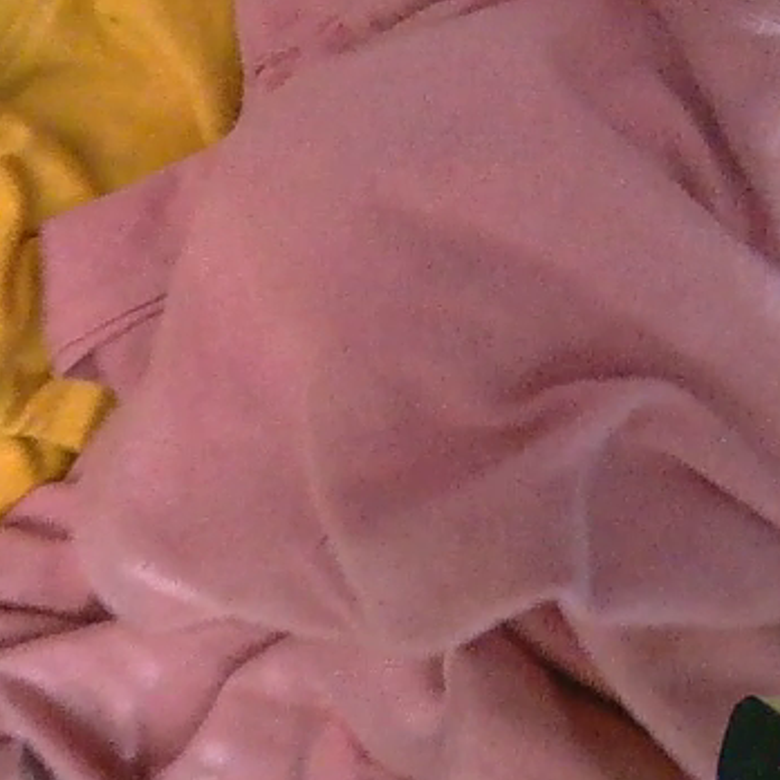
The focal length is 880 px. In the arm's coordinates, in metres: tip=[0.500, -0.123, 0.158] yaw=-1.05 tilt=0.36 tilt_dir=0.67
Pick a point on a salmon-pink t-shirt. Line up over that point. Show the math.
Salmon-pink t-shirt: pixel (505, 382)
Spot straight below the gripper: (346, 628)
Gap right in the picture ≈ 0.021 m
Gap up in the picture ≈ 0.036 m
Picture right, in the arm's axes = (cos(yaw), sin(yaw)) = (cos(-1.05), sin(-1.05)) = (0.498, -0.867)
Picture up, in the arm's axes = (-sin(yaw), cos(yaw)) = (0.867, 0.498)
Move = gap right × picture right + gap up × picture up = 0.021 × (0.498, -0.867) + 0.036 × (0.867, 0.498) = (0.042, 0.000) m
New position = tip + move = (0.500, -0.123) + (0.042, 0.000) = (0.542, -0.123) m
Distance to move = √(0.042² + 0.000²) = 0.042 m
Lined up before the move (within 0.02 m)? 0.042 ≥ 0.02, so no
